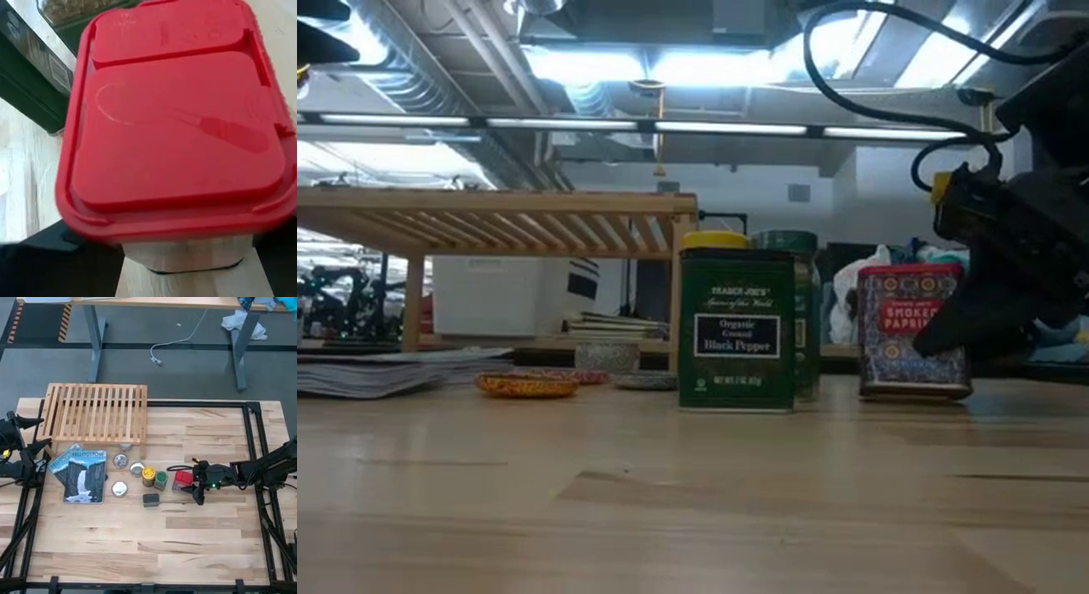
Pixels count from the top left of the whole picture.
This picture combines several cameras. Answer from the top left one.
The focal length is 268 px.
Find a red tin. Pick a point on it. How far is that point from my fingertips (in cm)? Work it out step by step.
Where the fingertips would meet: at (190, 193), depth ~ 10.9 cm
Red tin: at (182, 124), depth ~ 5.9 cm
Ahead = object depth - fingertip depth = 5.9 - 10.9 = -5.0 cm
Right of the fingertips ~ -0.7 cm
Down from the fingertips ~ -2.4 cm
Straight-line distance = sqrt(ahead**2 + right**2 + down**2) = sqrt((-5.0)**2 + (-0.7)**2 + (-2.4)**2) = 5.6 cm
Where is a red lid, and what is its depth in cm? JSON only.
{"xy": [182, 157], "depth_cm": 5.5}
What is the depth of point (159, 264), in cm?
8.7
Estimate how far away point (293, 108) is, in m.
0.126
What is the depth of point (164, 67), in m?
0.066
